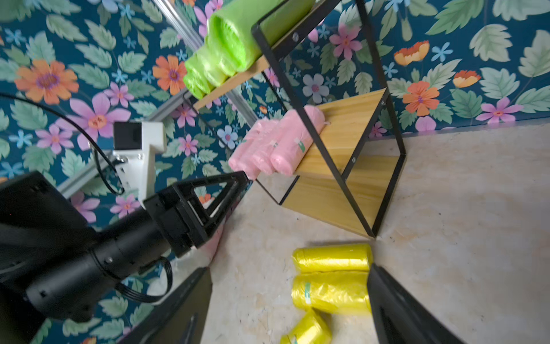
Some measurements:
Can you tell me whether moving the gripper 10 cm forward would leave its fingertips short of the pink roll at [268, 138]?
yes
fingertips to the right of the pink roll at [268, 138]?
yes
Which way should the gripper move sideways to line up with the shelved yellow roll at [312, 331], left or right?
right
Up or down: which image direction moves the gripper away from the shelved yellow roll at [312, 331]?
up
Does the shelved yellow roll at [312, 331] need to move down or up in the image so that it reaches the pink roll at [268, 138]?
up
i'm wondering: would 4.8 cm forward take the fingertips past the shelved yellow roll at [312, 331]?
no
